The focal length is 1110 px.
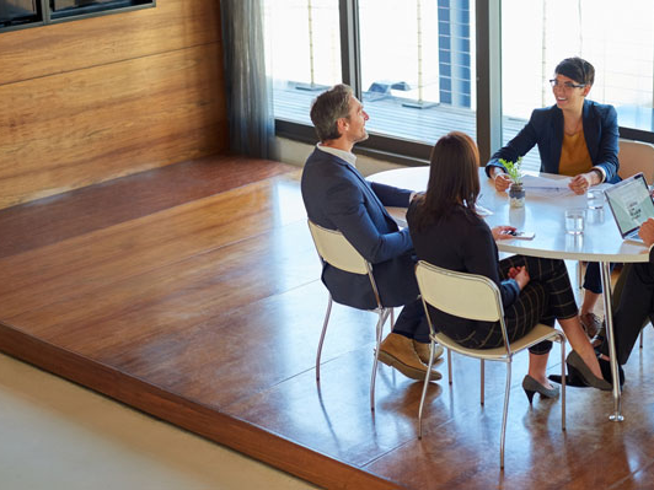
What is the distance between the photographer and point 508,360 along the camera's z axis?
3.70m

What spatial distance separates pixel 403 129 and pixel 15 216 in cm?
255

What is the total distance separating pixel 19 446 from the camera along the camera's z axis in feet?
14.5

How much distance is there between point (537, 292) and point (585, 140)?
1214 millimetres

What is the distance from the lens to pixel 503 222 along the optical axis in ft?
13.5

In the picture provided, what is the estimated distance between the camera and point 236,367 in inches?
183

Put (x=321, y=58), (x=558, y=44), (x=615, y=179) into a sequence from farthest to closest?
1. (x=321, y=58)
2. (x=558, y=44)
3. (x=615, y=179)

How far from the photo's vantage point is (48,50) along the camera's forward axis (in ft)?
23.3

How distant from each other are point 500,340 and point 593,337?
43.9 inches

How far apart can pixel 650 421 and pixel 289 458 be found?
4.31 feet

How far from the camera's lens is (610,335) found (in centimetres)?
400

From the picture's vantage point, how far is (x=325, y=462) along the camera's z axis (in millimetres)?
3855

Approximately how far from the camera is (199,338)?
196 inches

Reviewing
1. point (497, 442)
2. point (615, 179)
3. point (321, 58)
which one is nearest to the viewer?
point (497, 442)

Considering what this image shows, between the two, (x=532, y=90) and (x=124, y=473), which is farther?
(x=532, y=90)

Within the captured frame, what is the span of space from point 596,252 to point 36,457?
2.27 m

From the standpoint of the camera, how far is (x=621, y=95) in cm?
589

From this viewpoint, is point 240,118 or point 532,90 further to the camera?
point 240,118

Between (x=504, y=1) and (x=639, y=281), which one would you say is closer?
(x=639, y=281)

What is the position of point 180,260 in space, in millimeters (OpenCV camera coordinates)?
(-791, 86, 5999)

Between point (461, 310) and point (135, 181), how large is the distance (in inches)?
174

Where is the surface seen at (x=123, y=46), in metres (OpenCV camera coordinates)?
(-1.37, -1.34, 7.51)

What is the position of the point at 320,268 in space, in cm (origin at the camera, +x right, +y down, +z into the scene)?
(-3, 12, 572)
